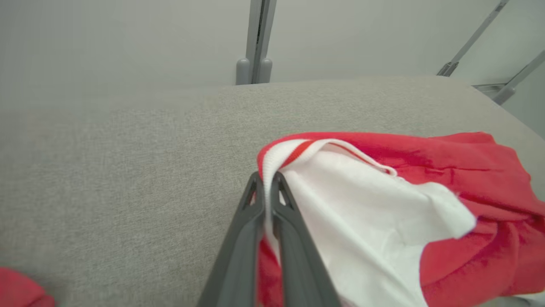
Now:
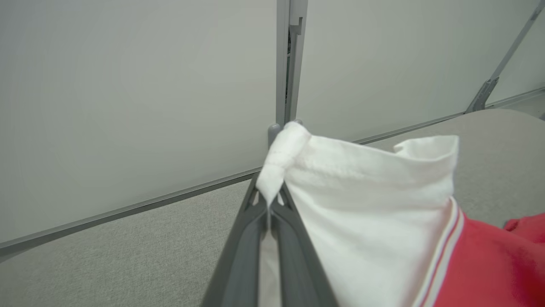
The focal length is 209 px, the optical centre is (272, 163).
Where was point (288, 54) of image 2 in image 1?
out of view
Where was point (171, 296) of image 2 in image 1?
[124, 146]
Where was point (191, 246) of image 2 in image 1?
[149, 116]
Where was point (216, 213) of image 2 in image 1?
[177, 98]
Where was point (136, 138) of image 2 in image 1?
[100, 42]
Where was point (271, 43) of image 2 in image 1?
out of view
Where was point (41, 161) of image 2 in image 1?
out of view
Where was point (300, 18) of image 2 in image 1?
out of view
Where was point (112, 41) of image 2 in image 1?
out of view
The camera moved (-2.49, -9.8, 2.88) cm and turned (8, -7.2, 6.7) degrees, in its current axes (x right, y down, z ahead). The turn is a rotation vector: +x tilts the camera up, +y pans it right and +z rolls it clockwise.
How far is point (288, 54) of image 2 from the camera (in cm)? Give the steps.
Match in image 1: out of view, so can't triangulate
Depth ≈ 50.1 cm
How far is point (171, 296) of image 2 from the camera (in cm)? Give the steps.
Match in image 1: (124, 146)
Lens distortion: small
With the camera's turn undone = (124, 146) rotated by (-8, 7.2, -6.7) degrees = (161, 190)
Shift in y = 190 - 296 = -106 px
Pixels from centre = 190 - 163 = 27 px
Depth = (focal length * move down - pixels from centre * move ahead) / shift = (209 * (-9.8) - 27 * 2.88) / (-106) = (-2048.2 - 77.76) / (-106) = -2125.96 / (-106) = 20.1 cm
